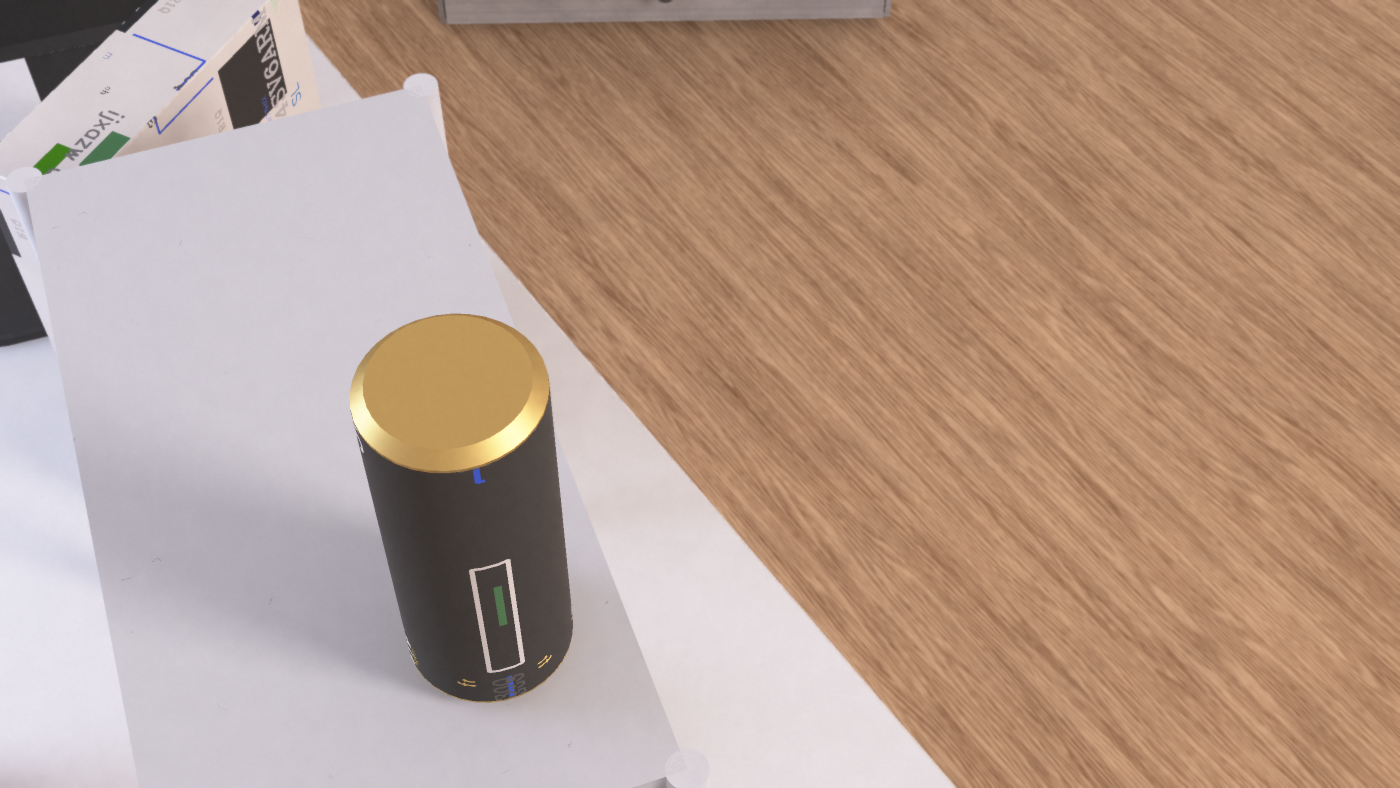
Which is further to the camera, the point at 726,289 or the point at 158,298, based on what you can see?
the point at 726,289

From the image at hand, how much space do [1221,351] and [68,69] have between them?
4.061ft

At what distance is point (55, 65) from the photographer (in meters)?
1.051

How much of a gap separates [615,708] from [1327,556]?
132.0cm

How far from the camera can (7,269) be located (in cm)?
110.9

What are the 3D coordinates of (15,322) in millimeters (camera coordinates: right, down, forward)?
(-408, -43, 1083)

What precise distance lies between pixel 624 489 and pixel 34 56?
0.420 m

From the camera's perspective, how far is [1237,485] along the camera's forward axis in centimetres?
178.3

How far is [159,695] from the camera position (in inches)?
22.59

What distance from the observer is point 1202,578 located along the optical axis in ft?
5.635

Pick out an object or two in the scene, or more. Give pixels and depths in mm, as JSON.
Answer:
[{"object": "can", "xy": [468, 501], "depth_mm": 480}]

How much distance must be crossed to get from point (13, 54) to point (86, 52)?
4.2cm

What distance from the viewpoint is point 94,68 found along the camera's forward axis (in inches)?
32.95

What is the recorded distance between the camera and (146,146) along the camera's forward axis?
0.820 m

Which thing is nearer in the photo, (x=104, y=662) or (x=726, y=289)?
(x=104, y=662)

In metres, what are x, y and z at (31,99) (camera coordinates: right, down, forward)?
(-0.446, -0.197, 1.214)

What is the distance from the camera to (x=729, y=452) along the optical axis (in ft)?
5.918

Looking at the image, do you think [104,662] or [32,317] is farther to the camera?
[32,317]
